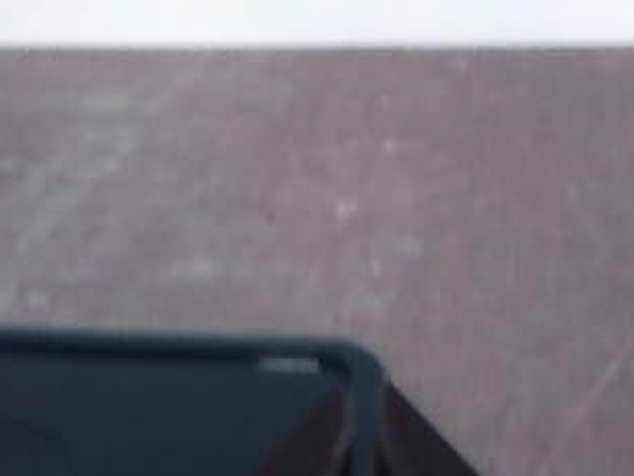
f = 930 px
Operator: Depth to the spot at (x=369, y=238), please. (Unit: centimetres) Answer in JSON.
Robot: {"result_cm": 46.7}
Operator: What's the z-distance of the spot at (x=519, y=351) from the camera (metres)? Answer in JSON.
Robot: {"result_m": 0.379}
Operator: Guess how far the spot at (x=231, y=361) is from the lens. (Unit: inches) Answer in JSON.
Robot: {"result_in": 14.9}
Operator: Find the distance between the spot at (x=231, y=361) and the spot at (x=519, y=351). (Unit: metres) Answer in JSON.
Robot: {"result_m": 0.117}
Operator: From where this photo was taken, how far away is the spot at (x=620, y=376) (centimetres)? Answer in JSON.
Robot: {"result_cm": 35.9}
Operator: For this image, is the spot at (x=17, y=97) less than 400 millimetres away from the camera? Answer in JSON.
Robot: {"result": false}
